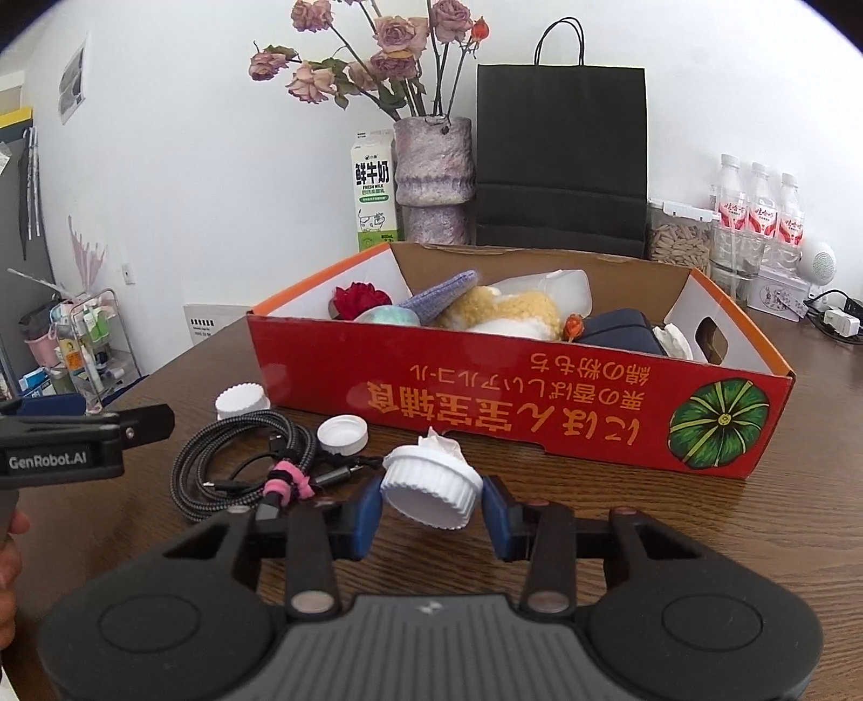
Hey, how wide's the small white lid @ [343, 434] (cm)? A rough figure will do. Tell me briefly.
The span of the small white lid @ [343, 434] from edge to edge is 3cm.
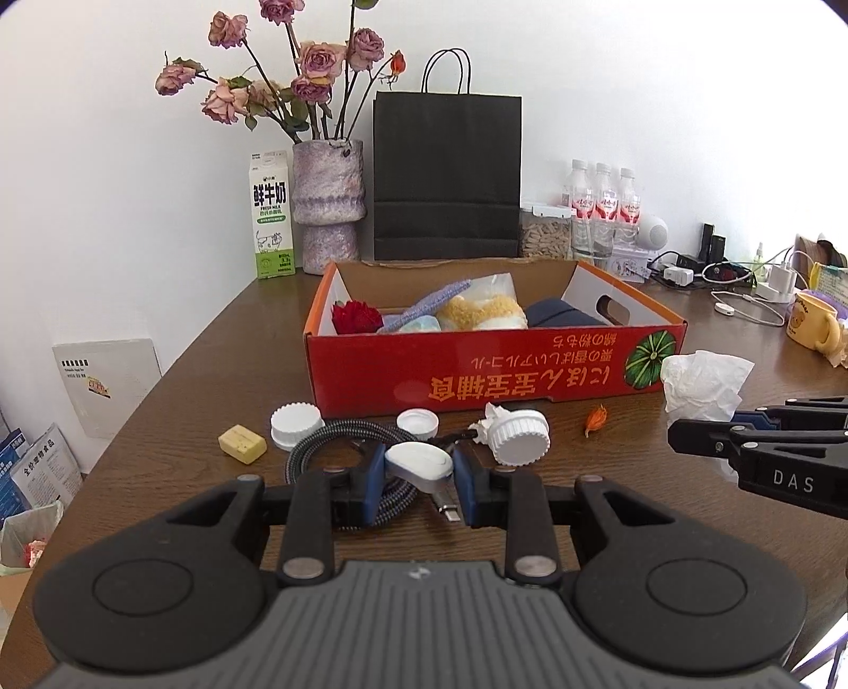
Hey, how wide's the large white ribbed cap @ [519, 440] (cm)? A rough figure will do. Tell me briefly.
The span of the large white ribbed cap @ [519, 440] from edge to edge is 4cm.
